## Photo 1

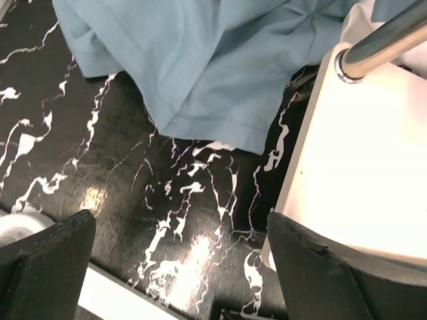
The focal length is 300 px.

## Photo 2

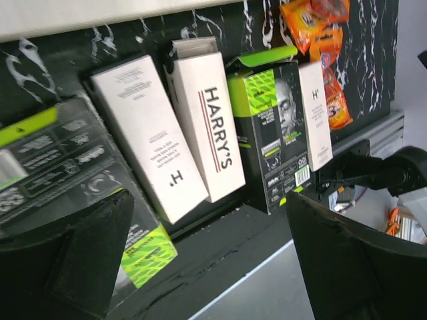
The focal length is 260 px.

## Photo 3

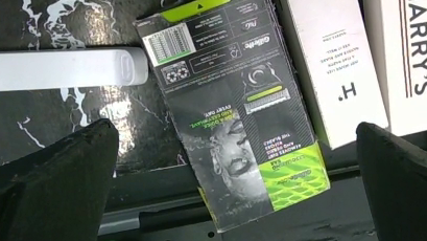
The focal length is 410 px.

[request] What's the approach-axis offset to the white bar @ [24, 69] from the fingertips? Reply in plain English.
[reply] Along where the gripper points, the separation between its tips and the white bar @ [24, 69] is 4.8 inches.
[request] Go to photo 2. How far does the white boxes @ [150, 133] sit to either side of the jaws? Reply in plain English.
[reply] The left/right displacement of the white boxes @ [150, 133] relative to the tool tip is 2.4 inches left.
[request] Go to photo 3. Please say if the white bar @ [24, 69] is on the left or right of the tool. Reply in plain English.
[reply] To center on the white bar @ [24, 69], the arm must translate left.
